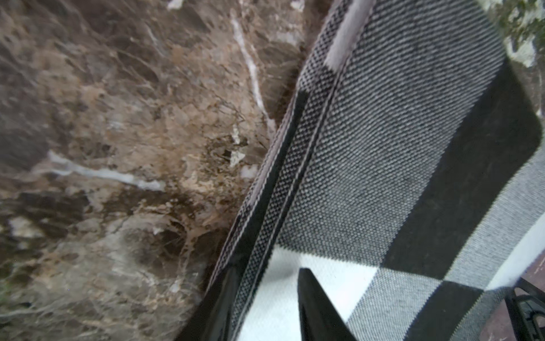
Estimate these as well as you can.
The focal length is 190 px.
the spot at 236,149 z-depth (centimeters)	9.2
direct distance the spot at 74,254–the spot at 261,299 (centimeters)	8.9
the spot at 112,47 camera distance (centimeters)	6.8
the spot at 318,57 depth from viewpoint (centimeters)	8.1
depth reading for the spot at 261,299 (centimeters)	9.8
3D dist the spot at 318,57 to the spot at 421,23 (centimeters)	4.0
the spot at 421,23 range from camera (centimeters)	7.5
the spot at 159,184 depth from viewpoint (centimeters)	8.7
